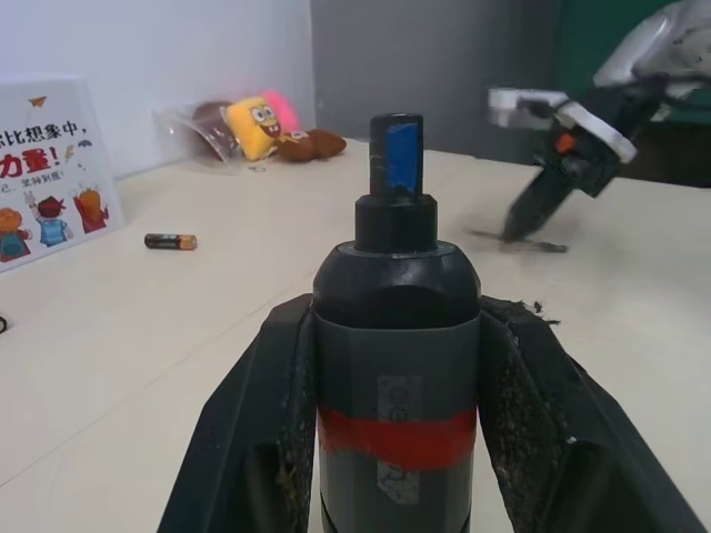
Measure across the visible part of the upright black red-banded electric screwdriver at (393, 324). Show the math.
Real span ~ 3.1 cm
Edge pixels: (313, 324), (479, 324)
Span in pixels = 479 - 313 = 166 px
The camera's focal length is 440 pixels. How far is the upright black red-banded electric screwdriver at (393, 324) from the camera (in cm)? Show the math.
Distance = focal length * real span / span in pixels = 440 * 3.1 / 166 = 8.2 cm
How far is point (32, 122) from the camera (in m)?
0.380
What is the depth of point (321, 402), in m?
0.087
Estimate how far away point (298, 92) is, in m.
0.873
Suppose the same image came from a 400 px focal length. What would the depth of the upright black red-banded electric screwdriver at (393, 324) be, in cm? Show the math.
Distance = focal length * real span / span in pixels = 400 * 3.1 / 166 = 7.5 cm
